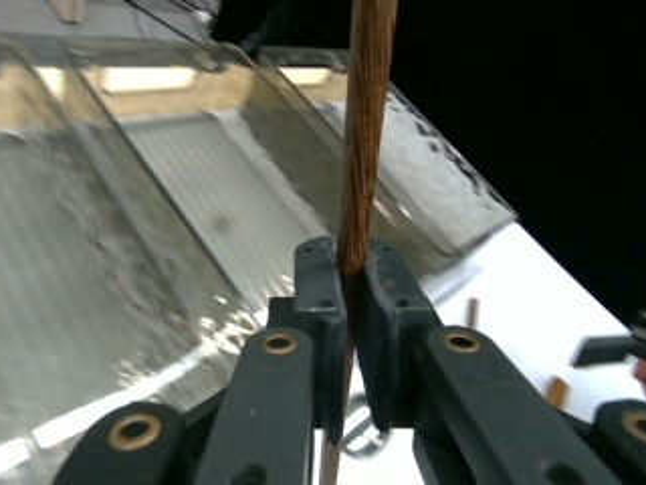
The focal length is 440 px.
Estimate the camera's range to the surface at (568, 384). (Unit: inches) 16.1
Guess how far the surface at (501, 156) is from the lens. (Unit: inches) 41.0
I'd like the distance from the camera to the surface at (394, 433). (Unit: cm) 31.2
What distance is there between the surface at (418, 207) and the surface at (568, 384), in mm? 229
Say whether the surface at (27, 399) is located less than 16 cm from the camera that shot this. no
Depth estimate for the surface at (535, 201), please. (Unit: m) 1.024
